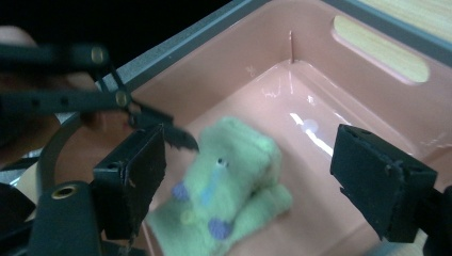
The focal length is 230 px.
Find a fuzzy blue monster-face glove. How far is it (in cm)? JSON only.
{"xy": [229, 196], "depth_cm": 16.0}
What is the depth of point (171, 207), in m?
0.182
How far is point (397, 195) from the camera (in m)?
0.065
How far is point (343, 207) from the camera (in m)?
0.182
